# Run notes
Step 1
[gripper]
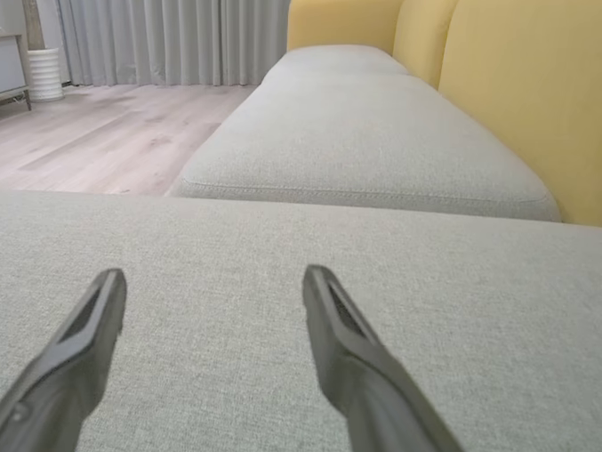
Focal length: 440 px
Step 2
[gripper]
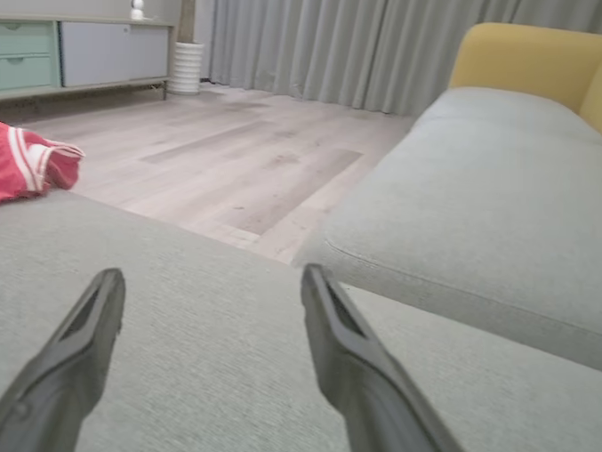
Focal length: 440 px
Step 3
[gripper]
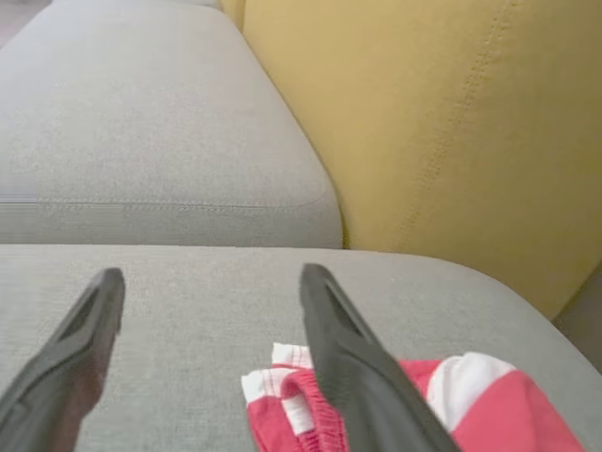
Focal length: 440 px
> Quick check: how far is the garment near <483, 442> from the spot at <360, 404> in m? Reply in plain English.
The 3D distance between the garment near <483, 442> and the spot at <360, 404> comes to 0.172 m.
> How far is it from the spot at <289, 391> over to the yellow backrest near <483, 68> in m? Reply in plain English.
distance from the spot at <289, 391> to the yellow backrest near <483, 68> is roughly 0.338 m
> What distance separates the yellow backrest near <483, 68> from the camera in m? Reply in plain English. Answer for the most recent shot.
In camera coordinates, the yellow backrest near <483, 68> has a depth of 0.426 m.
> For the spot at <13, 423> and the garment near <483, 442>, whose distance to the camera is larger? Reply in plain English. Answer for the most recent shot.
Comparing how far the spot at <13, 423> and the garment near <483, 442> are from the camera, the farther is the garment near <483, 442>.
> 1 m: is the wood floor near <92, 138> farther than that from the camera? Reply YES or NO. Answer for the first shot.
YES
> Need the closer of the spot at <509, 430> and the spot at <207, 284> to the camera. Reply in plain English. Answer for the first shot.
In the comparison between the spot at <509, 430> and the spot at <207, 284>, the closer to the camera is the spot at <509, 430>.
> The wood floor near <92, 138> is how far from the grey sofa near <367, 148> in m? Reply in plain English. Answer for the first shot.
The distance of the grey sofa near <367, 148> from the wood floor near <92, 138> is about 1.856 m.
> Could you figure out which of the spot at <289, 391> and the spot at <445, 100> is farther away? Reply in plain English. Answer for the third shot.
Out of the spot at <289, 391> and the spot at <445, 100>, the one further from the camera is the spot at <445, 100>.
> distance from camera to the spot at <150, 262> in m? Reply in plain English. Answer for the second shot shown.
The spot at <150, 262> sits 0.345 m from the camera.
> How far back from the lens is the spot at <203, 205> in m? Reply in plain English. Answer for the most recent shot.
The camera's distance to the spot at <203, 205> comes out to 0.479 m.
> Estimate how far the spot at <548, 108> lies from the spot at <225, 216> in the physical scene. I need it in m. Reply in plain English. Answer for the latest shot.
Measured in 3D, the distance from the spot at <225, 216> to the spot at <548, 108> is 0.318 m.
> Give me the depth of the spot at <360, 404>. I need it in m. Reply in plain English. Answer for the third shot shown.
Along the camera's viewing axis, the spot at <360, 404> is 0.078 m out.
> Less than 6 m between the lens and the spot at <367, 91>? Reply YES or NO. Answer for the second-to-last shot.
YES
